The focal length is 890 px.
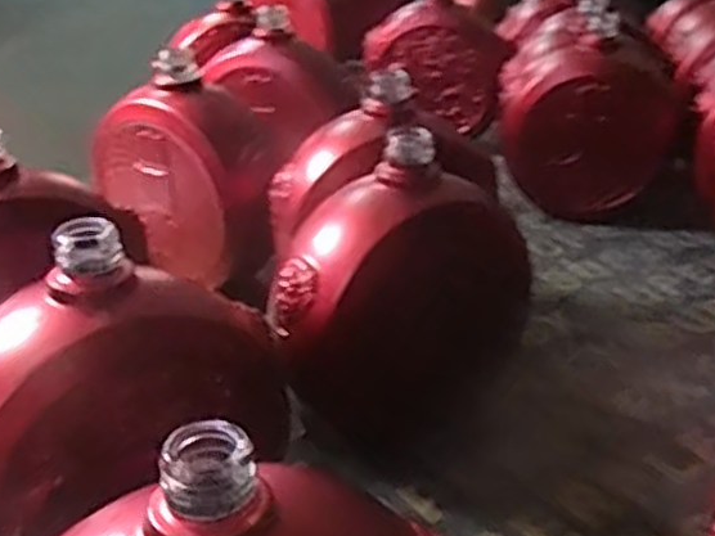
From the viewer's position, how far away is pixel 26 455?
0.315 m

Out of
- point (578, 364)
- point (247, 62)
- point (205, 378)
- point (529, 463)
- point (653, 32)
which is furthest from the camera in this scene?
point (653, 32)

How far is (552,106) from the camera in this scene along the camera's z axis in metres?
0.687

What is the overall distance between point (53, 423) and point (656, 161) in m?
0.539

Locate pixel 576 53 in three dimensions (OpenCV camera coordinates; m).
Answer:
(0.169, -0.166, 0.687)

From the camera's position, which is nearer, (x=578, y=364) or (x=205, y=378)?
(x=205, y=378)

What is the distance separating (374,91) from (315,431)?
7.80 inches

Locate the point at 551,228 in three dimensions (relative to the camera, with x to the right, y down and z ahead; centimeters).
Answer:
(15.8, -3.2, 72.1)

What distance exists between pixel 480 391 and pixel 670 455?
0.112 meters

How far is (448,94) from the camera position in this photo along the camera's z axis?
2.764 ft

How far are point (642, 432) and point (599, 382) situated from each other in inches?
2.01

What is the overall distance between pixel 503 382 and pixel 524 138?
247mm

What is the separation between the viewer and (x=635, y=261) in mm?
666

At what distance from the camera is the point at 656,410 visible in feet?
1.631

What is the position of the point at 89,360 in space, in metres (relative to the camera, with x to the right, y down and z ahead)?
(-0.094, 0.033, 0.318)

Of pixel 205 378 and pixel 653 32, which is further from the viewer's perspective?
pixel 653 32

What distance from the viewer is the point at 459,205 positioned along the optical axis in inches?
16.34

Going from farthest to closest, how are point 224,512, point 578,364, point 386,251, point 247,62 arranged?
point 247,62, point 578,364, point 386,251, point 224,512

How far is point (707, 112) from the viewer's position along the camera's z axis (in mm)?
670

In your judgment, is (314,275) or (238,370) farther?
(314,275)

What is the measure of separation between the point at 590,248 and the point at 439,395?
25.2 cm

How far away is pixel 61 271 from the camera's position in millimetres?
328

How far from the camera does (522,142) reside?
70.2 cm
